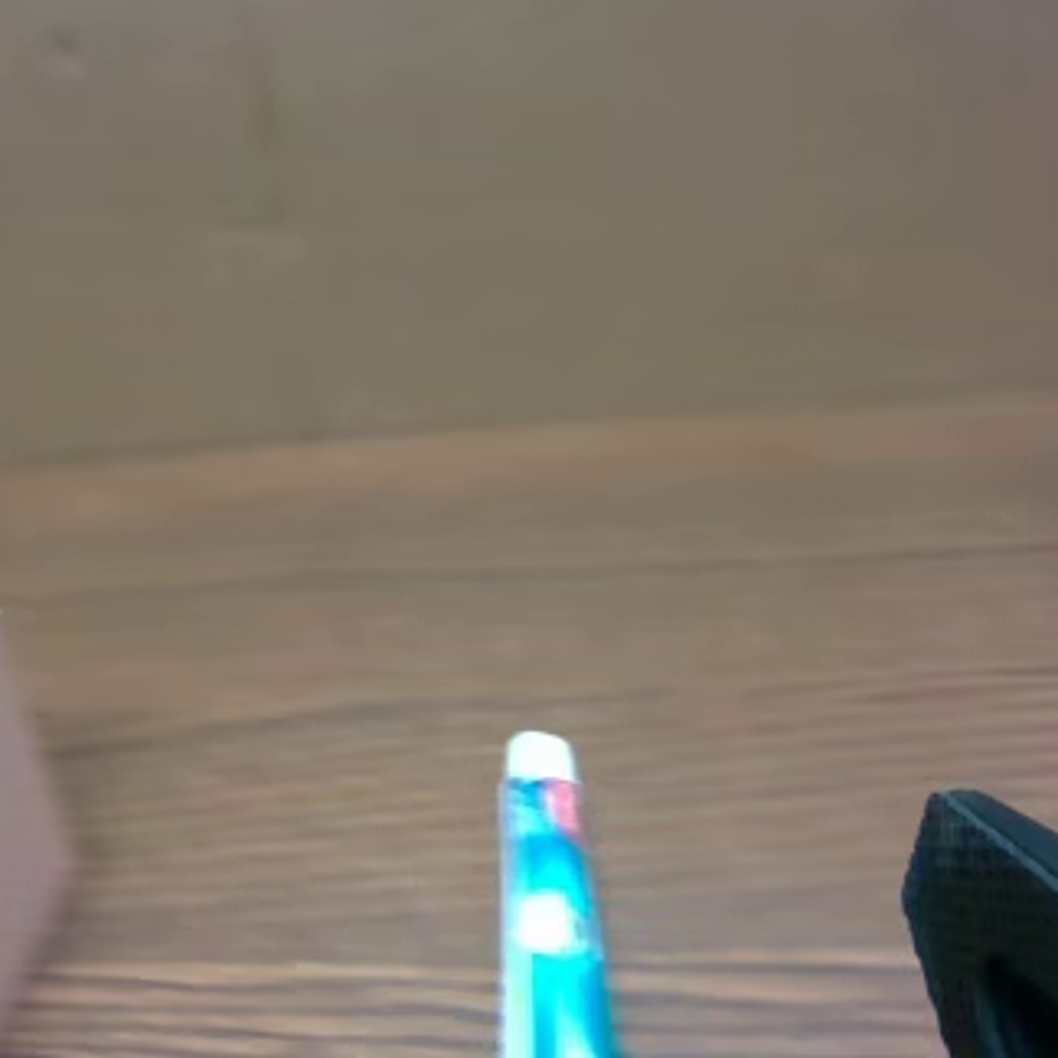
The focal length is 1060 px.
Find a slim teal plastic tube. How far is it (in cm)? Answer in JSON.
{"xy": [556, 1004], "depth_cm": 26.7}
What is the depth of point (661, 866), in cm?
32.5
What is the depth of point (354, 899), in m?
0.328
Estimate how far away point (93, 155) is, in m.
0.580
